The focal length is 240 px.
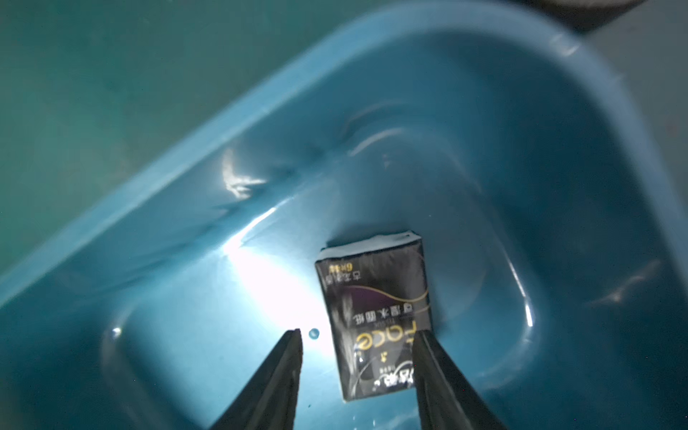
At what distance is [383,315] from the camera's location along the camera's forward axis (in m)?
0.108

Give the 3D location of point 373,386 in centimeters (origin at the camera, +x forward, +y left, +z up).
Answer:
(11.1, -1.3, -7.5)

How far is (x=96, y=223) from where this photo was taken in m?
0.074

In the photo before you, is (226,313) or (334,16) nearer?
(334,16)

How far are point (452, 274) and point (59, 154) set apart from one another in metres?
0.220

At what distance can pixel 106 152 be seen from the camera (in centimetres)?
12.9

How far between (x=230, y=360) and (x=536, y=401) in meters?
0.160

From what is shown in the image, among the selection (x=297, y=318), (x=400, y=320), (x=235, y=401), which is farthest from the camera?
(x=297, y=318)

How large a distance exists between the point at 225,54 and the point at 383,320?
142 mm

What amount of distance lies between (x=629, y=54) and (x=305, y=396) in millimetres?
227

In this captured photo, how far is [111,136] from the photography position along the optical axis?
128 millimetres

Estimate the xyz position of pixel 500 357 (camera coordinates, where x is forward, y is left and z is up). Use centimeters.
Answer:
(12.9, -8.4, -7.2)

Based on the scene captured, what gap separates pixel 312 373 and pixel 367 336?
52 mm

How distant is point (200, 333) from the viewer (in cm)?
13.8

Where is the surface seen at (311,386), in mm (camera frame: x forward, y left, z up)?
(139, 20, -94)

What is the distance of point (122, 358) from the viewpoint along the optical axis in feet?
0.446

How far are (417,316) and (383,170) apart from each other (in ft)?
0.217

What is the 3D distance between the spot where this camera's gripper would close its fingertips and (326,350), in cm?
4.6

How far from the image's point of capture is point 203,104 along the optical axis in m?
0.123

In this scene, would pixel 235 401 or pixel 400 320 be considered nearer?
pixel 235 401

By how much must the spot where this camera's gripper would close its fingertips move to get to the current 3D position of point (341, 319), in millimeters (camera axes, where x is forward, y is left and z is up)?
(12, 2, 6)

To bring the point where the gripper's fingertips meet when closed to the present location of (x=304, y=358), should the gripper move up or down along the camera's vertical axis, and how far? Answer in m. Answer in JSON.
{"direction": "down", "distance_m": 0.026}

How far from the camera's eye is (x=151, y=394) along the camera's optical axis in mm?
138

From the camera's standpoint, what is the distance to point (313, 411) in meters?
0.142

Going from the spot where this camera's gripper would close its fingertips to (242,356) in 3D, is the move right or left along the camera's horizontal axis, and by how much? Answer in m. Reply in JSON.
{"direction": "left", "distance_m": 0.060}

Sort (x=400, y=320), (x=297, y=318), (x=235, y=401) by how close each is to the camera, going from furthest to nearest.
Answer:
(x=297, y=318) > (x=400, y=320) > (x=235, y=401)
